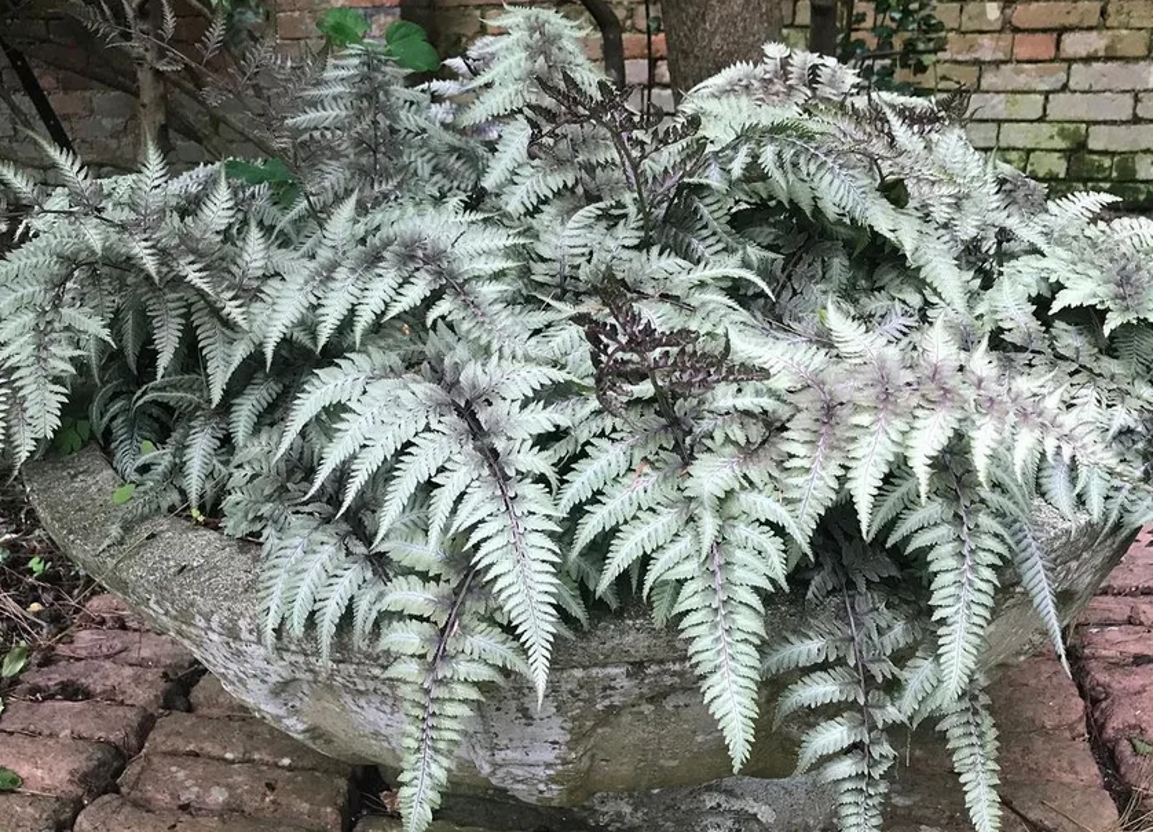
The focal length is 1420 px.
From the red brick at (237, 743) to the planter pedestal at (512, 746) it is 411 millimetres.
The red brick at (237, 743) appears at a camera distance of 1350 millimetres.
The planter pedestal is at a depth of 1053 millimetres.
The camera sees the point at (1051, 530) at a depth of 1029 millimetres.
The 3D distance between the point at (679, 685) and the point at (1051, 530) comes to 294 millimetres.
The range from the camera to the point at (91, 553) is 1098 millimetres.
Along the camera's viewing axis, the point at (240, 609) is 1033 millimetres out.
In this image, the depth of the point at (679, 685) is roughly 1011 millimetres.
